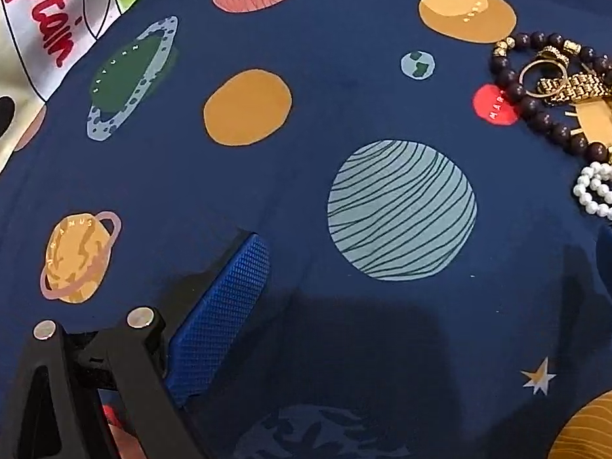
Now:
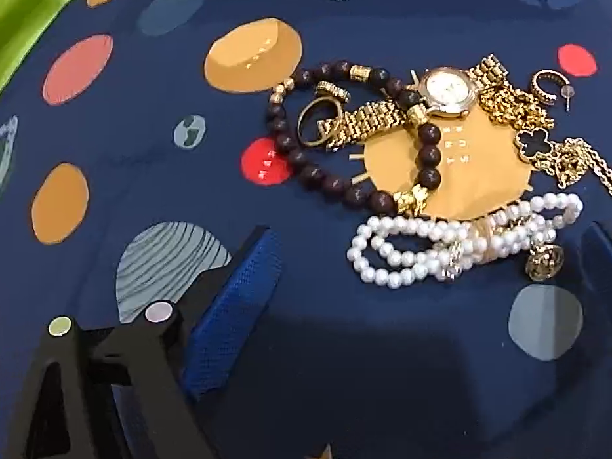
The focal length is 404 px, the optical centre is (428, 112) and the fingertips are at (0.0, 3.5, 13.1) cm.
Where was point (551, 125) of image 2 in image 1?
out of view
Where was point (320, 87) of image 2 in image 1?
[546, 51]
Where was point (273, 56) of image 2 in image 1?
[488, 16]
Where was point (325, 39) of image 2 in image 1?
[530, 13]
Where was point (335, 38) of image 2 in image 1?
[534, 14]
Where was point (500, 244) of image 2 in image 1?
out of view
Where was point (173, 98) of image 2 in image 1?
[390, 32]
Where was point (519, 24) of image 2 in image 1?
out of view
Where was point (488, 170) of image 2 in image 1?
out of view
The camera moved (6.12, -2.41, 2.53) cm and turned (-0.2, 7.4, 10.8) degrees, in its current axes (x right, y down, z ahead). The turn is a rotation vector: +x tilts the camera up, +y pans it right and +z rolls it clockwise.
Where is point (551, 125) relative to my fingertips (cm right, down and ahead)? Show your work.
Match in image 1: out of view, so can't triangulate
Depth ≈ 14.7 cm
Right of the camera = (x − centre x) × depth / focal length = (551 − 428) × 14.7 / 404 = 4.5 cm
Down from the camera = (y − centre y) × depth / focal length = (125 − 112) × 14.7 / 404 = 0.5 cm
Offset = (right, down, depth) − fingertips = (4.5, 0.5, 14.7) − (0.0, 3.5, 13.1) = (4.5, -3.0, 1.6) cm
Between the fingers? no
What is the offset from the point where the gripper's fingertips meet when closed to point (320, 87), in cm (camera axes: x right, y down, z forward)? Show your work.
Match in image 1: (546, 51)
Lens distortion: small
Without the rotation = (546, 51) rotated by (0.2, -7.4, -10.8) degrees = (478, 36)
Parallax in x = 478 − 320 = 158 px
Pixels from centre = 478 − 428 = 50 px
Depth = (focal length × move right − pixels from centre × move ahead) / parallax = (404 × 6.12 − 50 × 2.53) / 158 = (2472.48 − 126.5) / 158 = 2345.98 / 158 = 14.8 cm
Right of the camera = (x − centre x) × depth / focal length = (320 − 428) × 14.8 / 404 = -4.0 cm
Down from the camera = (y − centre y) × depth / focal length = (87 − 112) × 14.8 / 404 = -0.9 cm
Offset = (right, down, depth) − fingertips = (-4.0, -0.9, 14.8) − (0.0, 3.5, 13.1) = (-4.0, -4.4, 1.7) cm
Between the fingers? no
